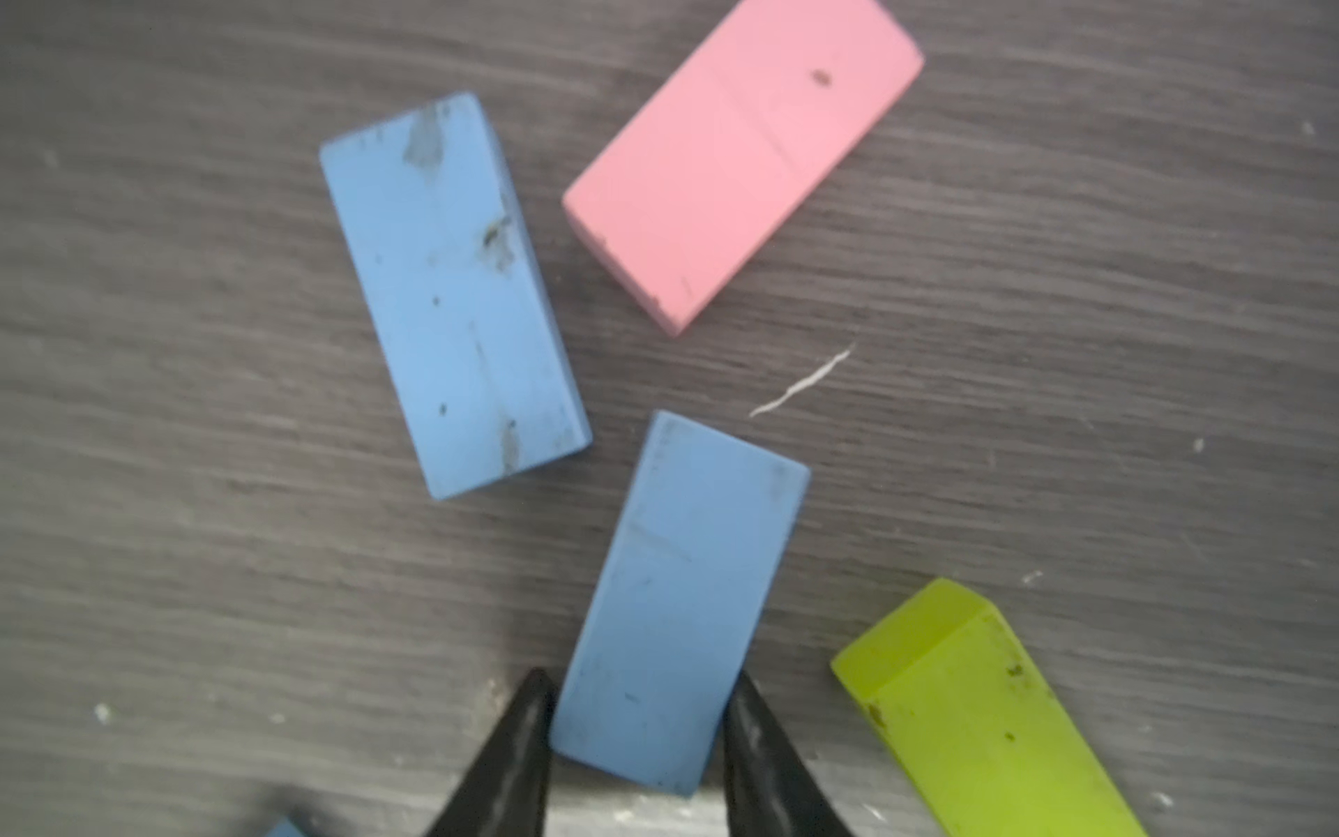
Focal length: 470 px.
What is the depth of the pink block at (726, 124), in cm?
7.3
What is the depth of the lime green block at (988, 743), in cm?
8.1
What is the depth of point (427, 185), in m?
0.078
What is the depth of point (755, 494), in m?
0.081
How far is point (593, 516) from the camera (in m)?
0.098
